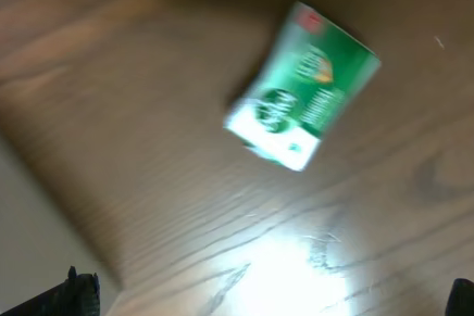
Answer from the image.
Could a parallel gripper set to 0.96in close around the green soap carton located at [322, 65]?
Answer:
no
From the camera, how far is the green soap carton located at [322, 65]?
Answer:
8.1in
